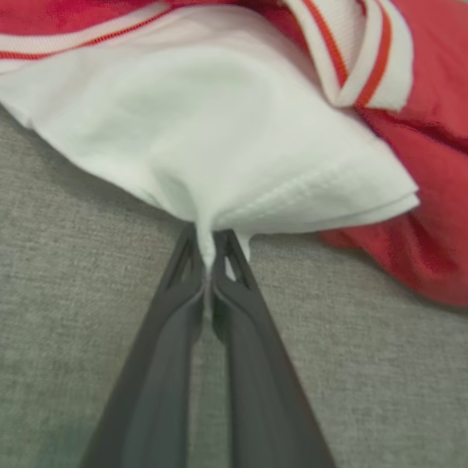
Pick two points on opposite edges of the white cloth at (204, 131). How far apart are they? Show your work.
Actual span ≈ 5.3 cm
Edge pixels: (147, 202), (273, 48)
Apparent span = √((273 - 147)² + (202 - 48)²) = 199 px
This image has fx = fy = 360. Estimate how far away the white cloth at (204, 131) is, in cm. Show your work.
Depth = focal length × actual span / apparent span = 360 × 5.3 / 199 = 9.6 cm
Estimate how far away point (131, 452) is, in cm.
5.0
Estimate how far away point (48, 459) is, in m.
0.078
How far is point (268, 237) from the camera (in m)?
0.114
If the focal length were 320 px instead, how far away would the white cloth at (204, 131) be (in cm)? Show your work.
Depth = focal length × actual span / apparent span = 320 × 5.3 / 199 = 8.5 cm
